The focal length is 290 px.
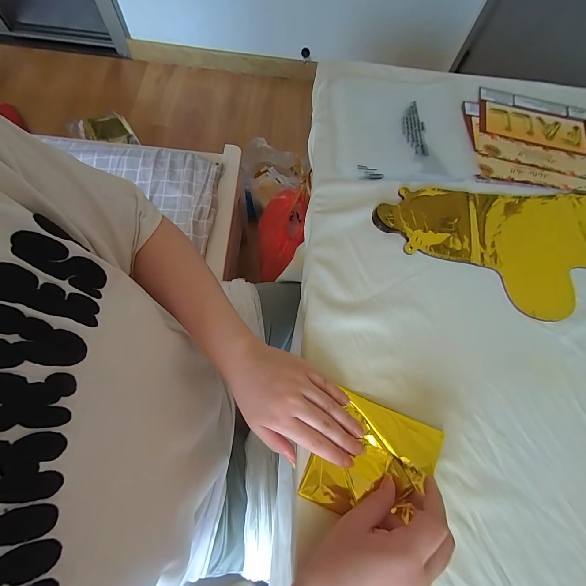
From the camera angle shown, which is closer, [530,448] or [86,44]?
[530,448]

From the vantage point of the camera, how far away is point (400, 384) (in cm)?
33.0

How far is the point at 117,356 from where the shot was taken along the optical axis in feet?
0.771

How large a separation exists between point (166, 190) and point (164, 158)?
0.358 ft

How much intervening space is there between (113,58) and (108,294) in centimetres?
196.1

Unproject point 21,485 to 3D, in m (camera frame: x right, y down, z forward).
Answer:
(-0.145, 0.103, 0.155)

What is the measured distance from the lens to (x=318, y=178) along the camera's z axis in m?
0.426

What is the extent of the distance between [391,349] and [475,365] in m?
0.100

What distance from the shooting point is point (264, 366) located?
0.308 m

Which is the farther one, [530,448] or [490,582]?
[530,448]

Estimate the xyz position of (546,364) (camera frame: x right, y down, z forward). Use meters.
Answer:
(0.302, 0.085, 0.344)

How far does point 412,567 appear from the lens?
0.211 meters

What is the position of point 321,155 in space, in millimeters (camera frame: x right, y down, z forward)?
(45, -213, 446)

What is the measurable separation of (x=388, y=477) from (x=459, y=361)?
0.510 feet

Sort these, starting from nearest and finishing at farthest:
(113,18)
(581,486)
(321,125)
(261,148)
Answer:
(581,486) < (321,125) < (261,148) < (113,18)

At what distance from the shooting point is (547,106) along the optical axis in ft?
1.619

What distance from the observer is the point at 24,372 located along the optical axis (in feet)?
0.562

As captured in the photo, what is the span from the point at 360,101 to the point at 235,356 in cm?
45.0

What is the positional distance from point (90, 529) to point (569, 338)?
20.07 inches

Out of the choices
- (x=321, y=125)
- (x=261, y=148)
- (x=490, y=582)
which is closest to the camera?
(x=490, y=582)

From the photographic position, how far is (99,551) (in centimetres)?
18.1

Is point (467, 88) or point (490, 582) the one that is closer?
point (490, 582)

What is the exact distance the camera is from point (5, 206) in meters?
0.186
